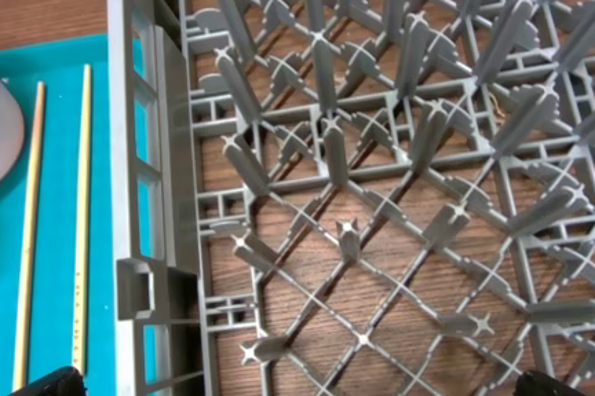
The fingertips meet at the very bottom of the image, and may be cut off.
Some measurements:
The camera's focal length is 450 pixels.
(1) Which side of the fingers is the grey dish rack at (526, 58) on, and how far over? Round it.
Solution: Probably 15 centimetres to the right.
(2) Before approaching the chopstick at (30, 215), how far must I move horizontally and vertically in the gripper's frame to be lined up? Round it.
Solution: Move the gripper 20 centimetres to the left and 6 centimetres down.
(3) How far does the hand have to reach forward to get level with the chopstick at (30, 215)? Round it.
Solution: 24 centimetres forward.
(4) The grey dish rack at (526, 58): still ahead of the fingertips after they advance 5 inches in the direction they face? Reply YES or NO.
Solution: YES.
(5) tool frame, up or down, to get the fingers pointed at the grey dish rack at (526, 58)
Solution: Move up.
